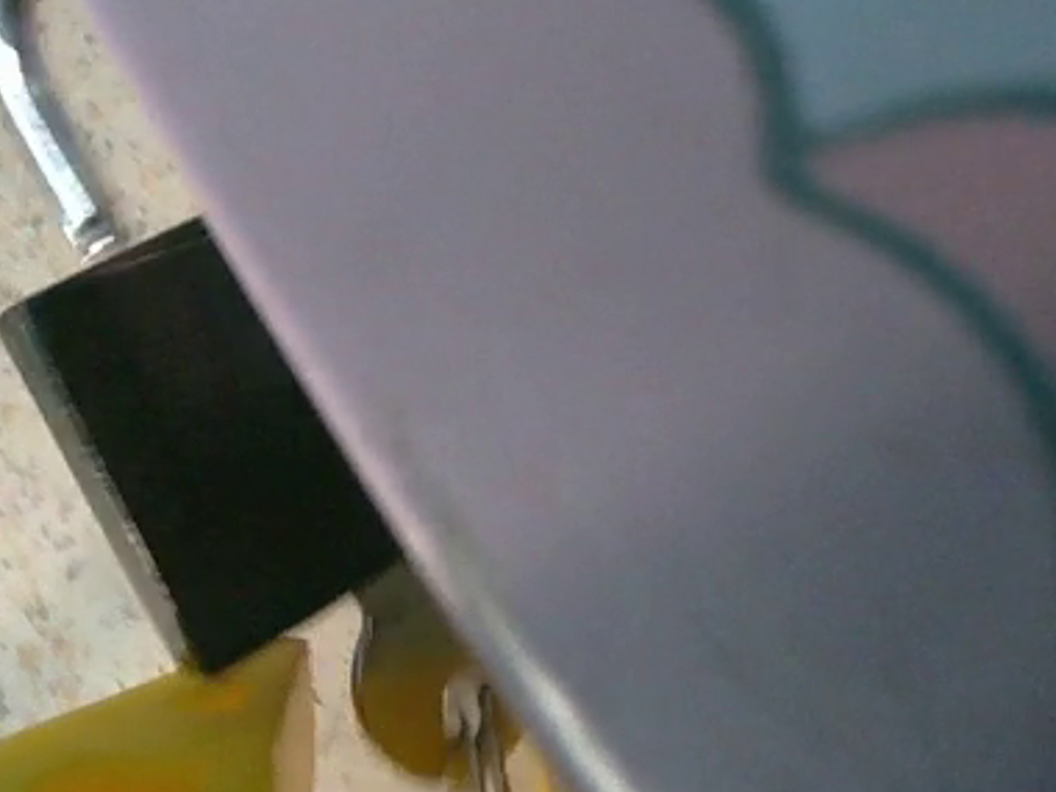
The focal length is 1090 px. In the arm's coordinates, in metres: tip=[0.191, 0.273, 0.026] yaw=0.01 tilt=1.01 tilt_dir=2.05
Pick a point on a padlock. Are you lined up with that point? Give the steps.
Padlock: pixel (193, 451)
Spot straight below the gripper: (423, 698)
Error right in the image ≈ 0.004 m
Error up in the image ≈ 0.015 m
Image right, in the arm's axes = (cos(yaw), sin(yaw)) = (cos(0.01), sin(0.01)) = (1.000, 0.010)
Image up, in the arm's axes = (-sin(yaw), cos(yaw)) = (-0.010, 1.000)
Move = error right × image right + error up × image up = 0.004 × (1.000, 0.010) + 0.015 × (-0.010, 1.000) = (0.004, 0.015) m
New position = tip + move = (0.191, 0.273) + (0.004, 0.015) = (0.195, 0.288) m
Distance to move = √(0.004² + 0.015²) = 0.016 m
Lined up (within 0.02 m)? 0.016 < 0.02, so yes
